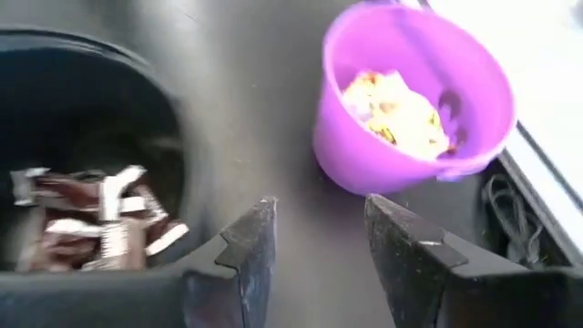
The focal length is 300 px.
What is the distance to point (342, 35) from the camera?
228 millimetres

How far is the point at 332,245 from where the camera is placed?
0.884 feet

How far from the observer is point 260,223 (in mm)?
81

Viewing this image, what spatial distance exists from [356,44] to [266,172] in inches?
5.57

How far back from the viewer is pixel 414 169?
202 millimetres

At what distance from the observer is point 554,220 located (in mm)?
294

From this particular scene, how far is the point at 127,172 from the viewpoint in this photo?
25.3cm

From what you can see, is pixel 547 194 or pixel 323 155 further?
pixel 547 194

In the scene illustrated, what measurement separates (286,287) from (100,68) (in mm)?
208

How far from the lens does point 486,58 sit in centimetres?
24.6

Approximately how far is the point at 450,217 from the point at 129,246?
29.5 cm

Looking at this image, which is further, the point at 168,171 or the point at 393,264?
the point at 168,171

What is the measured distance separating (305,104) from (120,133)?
0.605 feet

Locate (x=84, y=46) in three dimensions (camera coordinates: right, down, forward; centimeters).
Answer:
(-11.5, -6.5, 16.5)

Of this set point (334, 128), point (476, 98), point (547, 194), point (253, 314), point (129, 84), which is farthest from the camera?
point (547, 194)

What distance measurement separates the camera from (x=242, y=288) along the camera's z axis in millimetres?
64

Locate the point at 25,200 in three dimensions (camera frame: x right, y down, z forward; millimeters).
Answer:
(-201, 29, 224)
